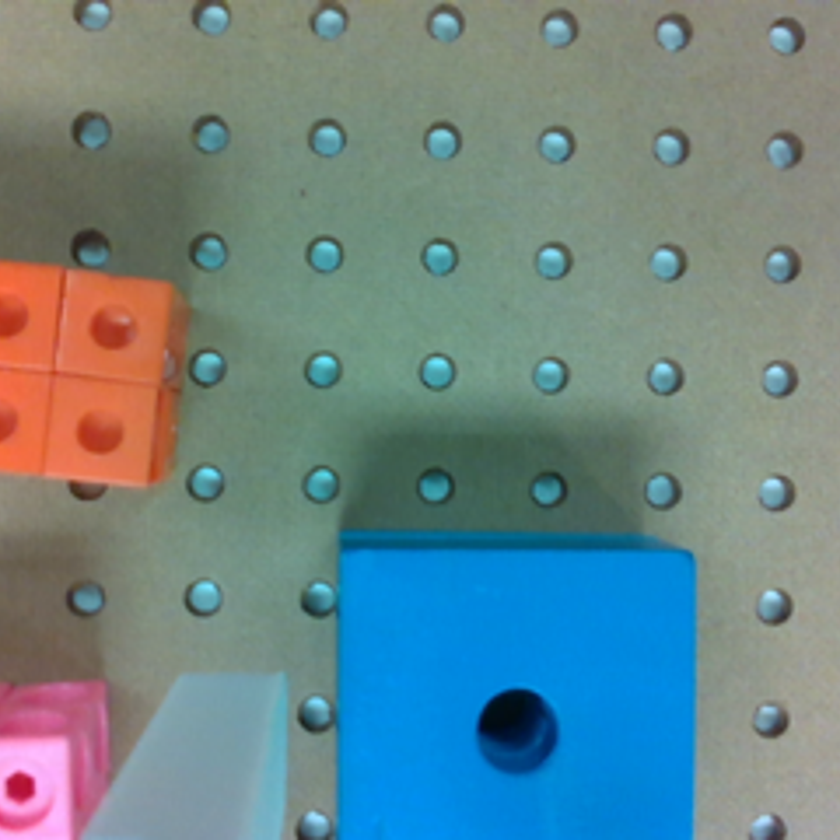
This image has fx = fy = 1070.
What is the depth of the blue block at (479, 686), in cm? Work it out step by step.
Actual span ≈ 6.9 cm
Edges: (341, 686), (694, 686)
Apparent span = 694 − 341 = 353 px
Depth = focal length × actual span / apparent span = 1070 × 6.9 / 353 = 20.9 cm
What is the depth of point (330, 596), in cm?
23.9
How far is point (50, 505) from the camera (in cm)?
23.3
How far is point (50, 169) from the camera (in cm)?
23.3
